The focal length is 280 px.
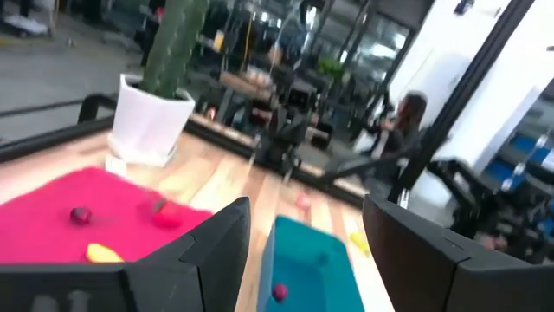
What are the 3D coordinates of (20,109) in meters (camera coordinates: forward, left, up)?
(1.961, 1.835, 0.346)

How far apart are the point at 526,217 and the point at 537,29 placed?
4273 mm

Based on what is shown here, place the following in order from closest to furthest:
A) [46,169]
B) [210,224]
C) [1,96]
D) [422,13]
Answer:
[210,224] < [46,169] < [1,96] < [422,13]

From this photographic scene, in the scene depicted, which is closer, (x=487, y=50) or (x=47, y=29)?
(x=487, y=50)

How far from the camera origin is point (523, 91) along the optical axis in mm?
3671

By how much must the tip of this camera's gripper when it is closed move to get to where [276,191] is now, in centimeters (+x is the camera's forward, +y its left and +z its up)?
(59.4, 1.9, -6.2)

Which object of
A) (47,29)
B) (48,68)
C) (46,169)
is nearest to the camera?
(46,169)

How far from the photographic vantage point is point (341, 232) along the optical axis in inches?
25.94

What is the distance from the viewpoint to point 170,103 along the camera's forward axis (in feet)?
1.658

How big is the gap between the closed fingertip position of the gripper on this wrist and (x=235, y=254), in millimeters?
36

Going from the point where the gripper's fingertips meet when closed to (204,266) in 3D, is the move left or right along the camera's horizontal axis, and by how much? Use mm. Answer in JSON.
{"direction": "left", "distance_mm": 26}

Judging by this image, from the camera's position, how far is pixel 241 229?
90mm

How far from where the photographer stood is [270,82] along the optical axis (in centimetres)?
233.7

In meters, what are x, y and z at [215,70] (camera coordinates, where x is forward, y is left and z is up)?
(4.132, 0.957, 1.299)

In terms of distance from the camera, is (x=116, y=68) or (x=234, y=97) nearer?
(x=234, y=97)

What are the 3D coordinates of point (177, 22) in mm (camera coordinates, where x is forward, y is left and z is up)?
(487, 178, 237)

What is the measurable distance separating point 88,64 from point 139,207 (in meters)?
3.826

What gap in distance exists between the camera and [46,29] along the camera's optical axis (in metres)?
3.281

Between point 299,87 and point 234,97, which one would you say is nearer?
point 299,87

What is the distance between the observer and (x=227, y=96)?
2.085m

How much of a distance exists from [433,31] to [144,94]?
15.532 ft

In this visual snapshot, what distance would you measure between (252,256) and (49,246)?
265 mm

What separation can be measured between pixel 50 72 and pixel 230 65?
1967mm

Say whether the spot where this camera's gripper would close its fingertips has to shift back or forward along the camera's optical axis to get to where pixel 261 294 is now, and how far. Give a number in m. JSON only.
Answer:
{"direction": "forward", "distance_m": 0.258}

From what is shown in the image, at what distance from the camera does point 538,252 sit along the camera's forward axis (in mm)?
673

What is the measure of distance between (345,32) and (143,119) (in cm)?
416.1

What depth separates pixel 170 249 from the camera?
6.5cm
